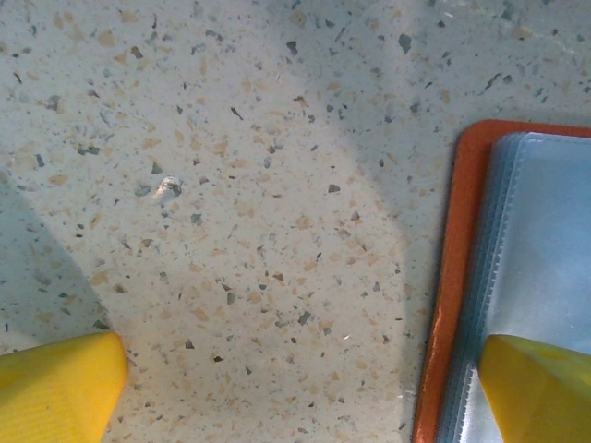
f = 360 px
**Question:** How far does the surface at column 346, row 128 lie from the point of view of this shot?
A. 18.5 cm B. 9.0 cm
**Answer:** B. 9.0 cm

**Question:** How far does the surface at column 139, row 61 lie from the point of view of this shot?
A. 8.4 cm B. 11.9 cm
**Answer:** A. 8.4 cm

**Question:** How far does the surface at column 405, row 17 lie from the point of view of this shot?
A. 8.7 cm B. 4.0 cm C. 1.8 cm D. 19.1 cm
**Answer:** A. 8.7 cm

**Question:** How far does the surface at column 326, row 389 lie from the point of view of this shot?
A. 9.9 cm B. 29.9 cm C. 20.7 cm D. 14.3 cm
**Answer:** A. 9.9 cm

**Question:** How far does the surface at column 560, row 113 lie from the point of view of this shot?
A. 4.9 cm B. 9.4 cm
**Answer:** B. 9.4 cm

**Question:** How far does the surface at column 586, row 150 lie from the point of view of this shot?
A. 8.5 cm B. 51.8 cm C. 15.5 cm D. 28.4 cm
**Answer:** A. 8.5 cm

